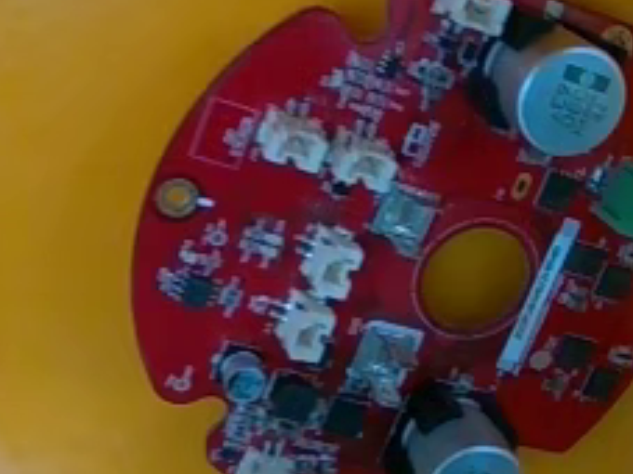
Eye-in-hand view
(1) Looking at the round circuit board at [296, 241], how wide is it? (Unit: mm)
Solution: 92 mm
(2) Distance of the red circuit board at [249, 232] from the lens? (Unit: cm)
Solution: 16.2 cm
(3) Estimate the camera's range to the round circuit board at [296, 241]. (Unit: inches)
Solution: 6.4 in
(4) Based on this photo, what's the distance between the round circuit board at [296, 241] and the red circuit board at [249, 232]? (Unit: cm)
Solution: 0.7 cm
